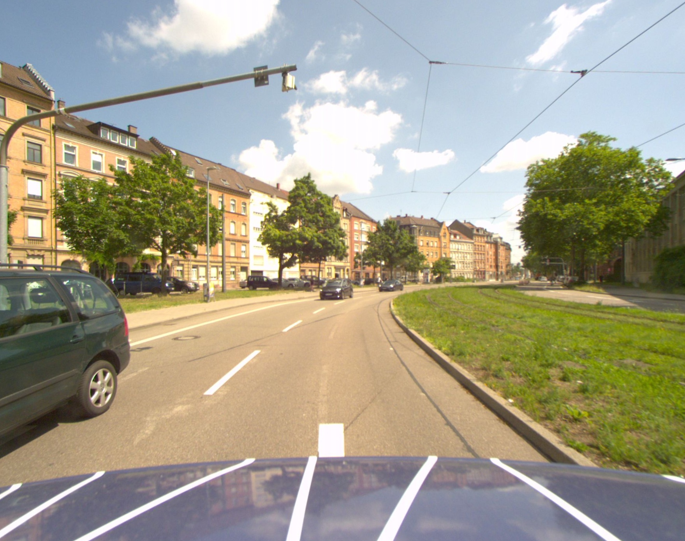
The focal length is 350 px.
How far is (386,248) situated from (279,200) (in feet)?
75.1

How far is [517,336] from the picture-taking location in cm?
943

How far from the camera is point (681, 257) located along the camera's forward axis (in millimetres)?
25520

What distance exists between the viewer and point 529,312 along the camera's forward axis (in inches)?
610

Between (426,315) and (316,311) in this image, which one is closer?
(426,315)

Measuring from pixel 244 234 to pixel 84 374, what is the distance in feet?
174

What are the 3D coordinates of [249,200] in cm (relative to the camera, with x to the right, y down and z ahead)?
(-1508, -1111, 5555)

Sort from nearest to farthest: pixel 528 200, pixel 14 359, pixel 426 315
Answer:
pixel 14 359, pixel 426 315, pixel 528 200

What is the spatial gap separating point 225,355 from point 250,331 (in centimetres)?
383

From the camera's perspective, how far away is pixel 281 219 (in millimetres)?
36878

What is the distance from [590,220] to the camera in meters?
37.1

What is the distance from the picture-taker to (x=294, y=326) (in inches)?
493

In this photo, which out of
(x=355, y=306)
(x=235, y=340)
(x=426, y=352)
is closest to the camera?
(x=426, y=352)

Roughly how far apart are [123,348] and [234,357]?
11.0 ft

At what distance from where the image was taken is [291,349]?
27.1 ft

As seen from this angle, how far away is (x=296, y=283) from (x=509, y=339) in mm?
36649

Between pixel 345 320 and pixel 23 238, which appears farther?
pixel 23 238

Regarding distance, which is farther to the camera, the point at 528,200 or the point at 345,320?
the point at 528,200

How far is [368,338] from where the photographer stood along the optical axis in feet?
32.3

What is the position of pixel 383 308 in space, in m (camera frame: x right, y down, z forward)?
(2.06, 2.04, 19.17)

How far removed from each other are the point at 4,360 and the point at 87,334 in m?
1.10

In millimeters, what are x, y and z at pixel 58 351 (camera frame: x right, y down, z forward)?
(-2904, 825, 3341)

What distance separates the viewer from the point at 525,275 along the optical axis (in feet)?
224
